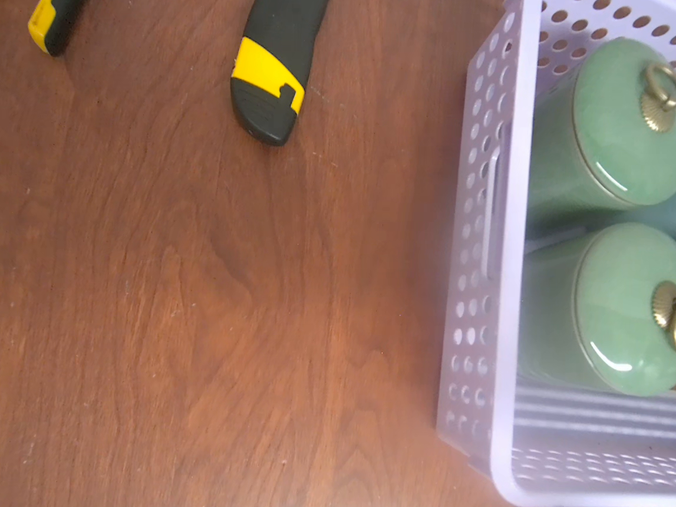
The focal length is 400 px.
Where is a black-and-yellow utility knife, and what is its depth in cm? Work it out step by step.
Location: (288, 10)
Endpoints: (246, 25), (314, 43)
Apparent span = sqrt((314 - 246)^2 + (43 - 25)^2) = 70 px
Physical span ≈ 3.7 cm
Distance from the camera = focal length * physical span / apparent span = 400 * 3.7 / 70 = 21.1 cm
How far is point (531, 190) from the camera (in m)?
0.229
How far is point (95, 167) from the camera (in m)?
0.201
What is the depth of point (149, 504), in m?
0.198
